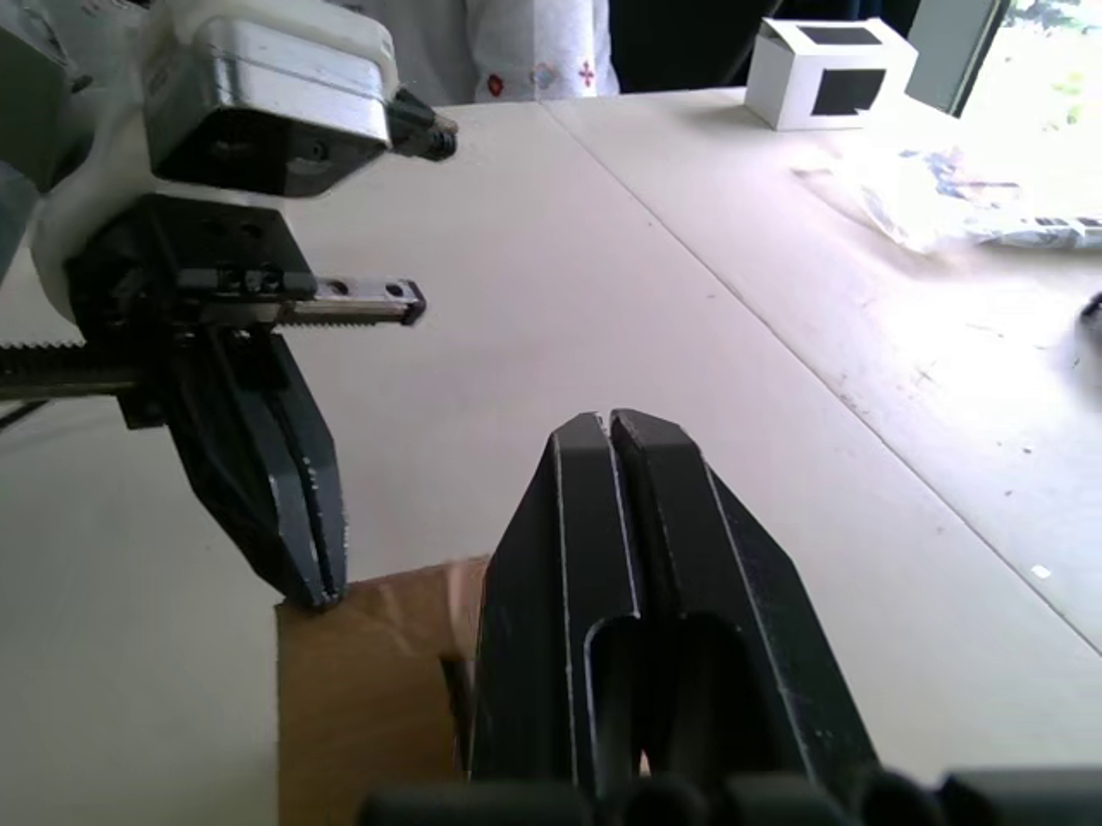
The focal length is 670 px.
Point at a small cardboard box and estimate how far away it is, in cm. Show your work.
Pixel: (820, 73)
Edge pixels: (749, 74), (910, 74)
Span in pixels = 910 - 749 = 161 px
Real span ≈ 13.0 cm
Depth = focal length × real span / span in pixels = 670 × 13.0 / 161 = 54.1 cm
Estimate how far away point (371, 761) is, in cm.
10.8
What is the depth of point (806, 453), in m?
0.273
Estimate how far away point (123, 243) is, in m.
0.144
